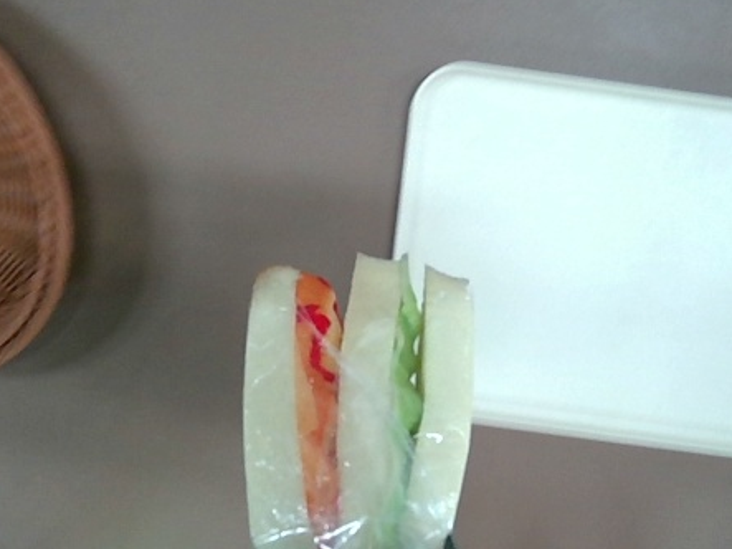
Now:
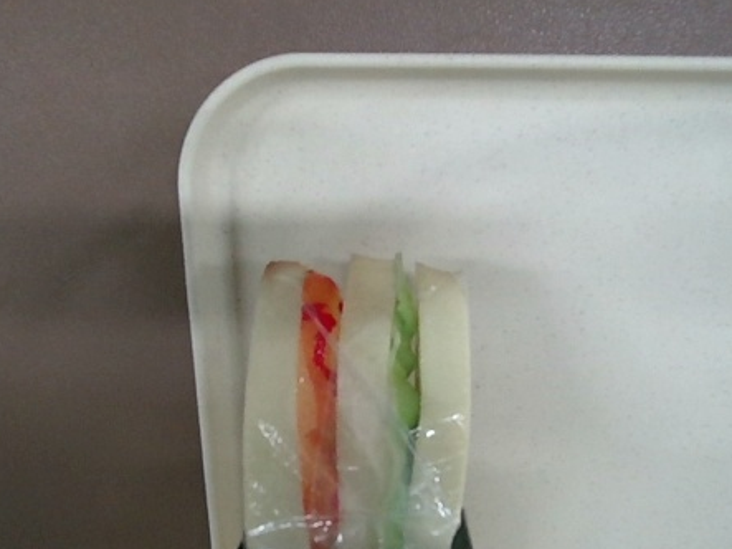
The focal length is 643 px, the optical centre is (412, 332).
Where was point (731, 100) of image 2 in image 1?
[625, 103]
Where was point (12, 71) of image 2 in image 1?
[347, 56]
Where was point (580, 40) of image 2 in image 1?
[570, 72]
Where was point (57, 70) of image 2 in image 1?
[364, 57]
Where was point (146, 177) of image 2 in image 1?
[391, 105]
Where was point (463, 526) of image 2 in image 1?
on the gripper
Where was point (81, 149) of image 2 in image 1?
[367, 90]
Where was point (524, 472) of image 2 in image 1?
[525, 248]
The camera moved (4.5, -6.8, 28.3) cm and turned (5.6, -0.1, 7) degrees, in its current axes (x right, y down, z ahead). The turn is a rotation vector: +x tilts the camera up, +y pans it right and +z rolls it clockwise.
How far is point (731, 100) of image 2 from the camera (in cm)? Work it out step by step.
Match in image 1: (625, 103)
Lens distortion: small
Without the rotation = (625, 103) rotated by (-5.6, 0.1, -7) degrees = (595, 148)
Parallax in x = 595 - 731 = -136 px
Pixels from centre = 595 - 412 = 183 px
Depth = (focal length * move right - pixels from centre * move ahead) / parallax = (643 * 4.5 - 183 * 28.3) / (-136) = (2893.5 - 5178.9) / (-136) = -2285.4 / (-136) = 16.8 cm
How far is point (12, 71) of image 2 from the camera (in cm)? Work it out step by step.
Match in image 1: (347, 56)
Lens distortion: small
Without the rotation = (347, 56) rotated by (-5.6, 0.1, -7) degrees = (322, 137)
Parallax in x = 322 - 12 = 310 px
Pixels from centre = 322 - 412 = -90 px
Depth = (focal length * move right - pixels from centre * move ahead) / parallax = (643 * 4.5 - (-90) * 28.3) / 310 = (2893.5 - (-2547)) / 310 = 5440.5 / 310 = 17.6 cm
